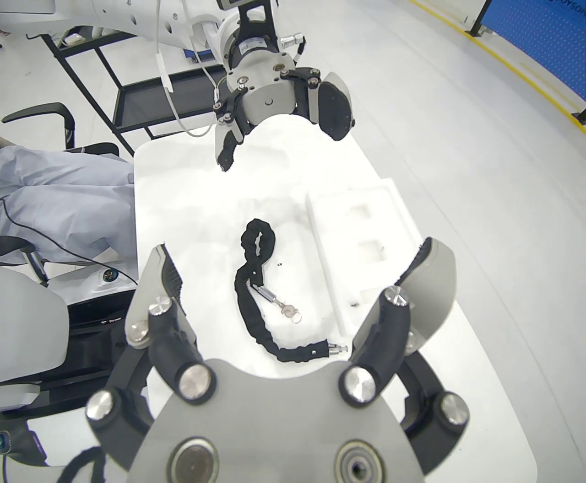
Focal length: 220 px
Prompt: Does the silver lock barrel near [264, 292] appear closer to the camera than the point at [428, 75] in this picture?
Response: yes

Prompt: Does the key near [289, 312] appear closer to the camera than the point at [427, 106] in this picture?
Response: yes

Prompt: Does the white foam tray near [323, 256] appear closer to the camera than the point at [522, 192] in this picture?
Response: yes

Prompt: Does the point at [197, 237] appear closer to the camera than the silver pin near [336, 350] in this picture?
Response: no

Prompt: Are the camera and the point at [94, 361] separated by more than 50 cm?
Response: yes

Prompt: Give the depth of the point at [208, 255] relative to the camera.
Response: approximately 47.1 cm

